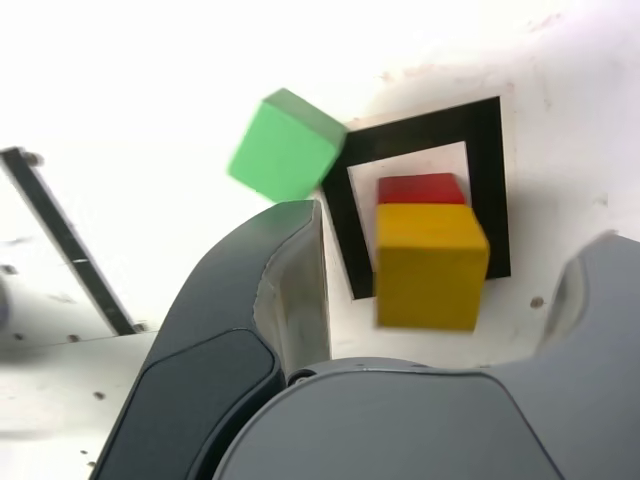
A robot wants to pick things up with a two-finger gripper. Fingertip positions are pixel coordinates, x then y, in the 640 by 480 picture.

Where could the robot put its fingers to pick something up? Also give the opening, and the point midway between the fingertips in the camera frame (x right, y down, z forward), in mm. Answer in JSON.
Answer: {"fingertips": [[350, 246], [491, 253]], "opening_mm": 63, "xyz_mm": [47, 4, 177]}

